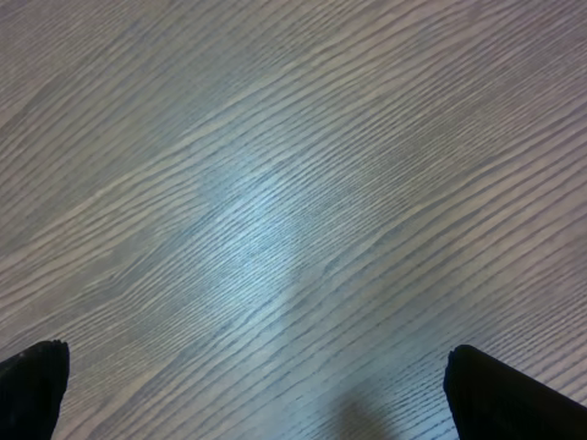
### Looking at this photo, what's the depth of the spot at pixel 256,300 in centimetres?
33.7

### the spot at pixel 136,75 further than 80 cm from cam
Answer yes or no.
No.

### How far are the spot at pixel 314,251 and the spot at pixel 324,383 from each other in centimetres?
10.9

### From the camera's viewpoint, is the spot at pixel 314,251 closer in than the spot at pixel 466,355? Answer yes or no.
No.

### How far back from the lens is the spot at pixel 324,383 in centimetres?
33.0

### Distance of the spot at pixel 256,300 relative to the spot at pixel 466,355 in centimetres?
25.9

